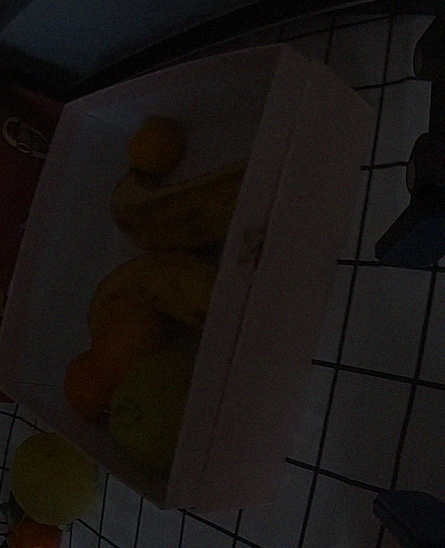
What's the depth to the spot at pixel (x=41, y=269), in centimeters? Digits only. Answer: 34.1
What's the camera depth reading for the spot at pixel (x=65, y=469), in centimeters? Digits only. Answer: 30.8
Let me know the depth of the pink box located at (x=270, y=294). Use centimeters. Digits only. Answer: 21.3
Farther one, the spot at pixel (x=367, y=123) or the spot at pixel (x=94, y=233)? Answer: spot at pixel (x=94, y=233)
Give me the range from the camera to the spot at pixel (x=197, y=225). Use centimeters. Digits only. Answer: 27.3
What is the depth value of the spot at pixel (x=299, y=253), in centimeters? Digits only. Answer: 22.2
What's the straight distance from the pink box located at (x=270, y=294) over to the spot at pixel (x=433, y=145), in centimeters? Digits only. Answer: 13.4
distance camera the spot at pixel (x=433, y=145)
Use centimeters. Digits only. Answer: 8.4
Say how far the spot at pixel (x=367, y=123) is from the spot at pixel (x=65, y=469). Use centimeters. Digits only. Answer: 26.6
